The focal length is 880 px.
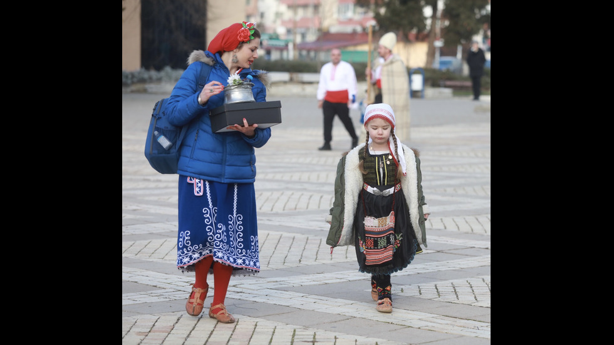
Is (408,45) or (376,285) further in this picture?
(408,45)

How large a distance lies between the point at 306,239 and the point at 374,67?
30.6 feet

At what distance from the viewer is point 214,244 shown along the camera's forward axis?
5.01 metres

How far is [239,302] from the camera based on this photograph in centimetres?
562

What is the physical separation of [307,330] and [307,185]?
6283 mm

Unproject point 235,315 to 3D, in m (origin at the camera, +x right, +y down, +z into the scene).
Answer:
(-0.43, 0.85, 5.29)

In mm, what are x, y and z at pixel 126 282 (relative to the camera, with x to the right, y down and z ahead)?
(-1239, 754, 6086)

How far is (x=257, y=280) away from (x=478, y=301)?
1577mm

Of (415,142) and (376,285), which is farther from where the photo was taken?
(415,142)

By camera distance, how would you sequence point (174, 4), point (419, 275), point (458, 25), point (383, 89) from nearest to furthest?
point (419, 275) < point (383, 89) < point (174, 4) < point (458, 25)

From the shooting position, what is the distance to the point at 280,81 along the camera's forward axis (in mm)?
39406

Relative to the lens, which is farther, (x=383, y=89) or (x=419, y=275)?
(x=383, y=89)

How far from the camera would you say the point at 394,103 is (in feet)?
51.7

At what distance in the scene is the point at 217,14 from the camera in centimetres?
3597

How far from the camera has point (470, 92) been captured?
41.8 meters

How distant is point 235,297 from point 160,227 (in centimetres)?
270

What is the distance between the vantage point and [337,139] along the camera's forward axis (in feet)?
59.6

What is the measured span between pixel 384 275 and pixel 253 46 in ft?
5.40

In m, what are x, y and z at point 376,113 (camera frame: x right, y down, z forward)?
(0.43, -0.36, 5.42)

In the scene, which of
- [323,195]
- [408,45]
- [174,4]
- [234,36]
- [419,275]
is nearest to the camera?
[234,36]

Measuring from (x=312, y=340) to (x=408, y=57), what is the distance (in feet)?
212

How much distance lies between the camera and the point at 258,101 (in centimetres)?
501

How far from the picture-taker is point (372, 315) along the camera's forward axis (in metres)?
5.32
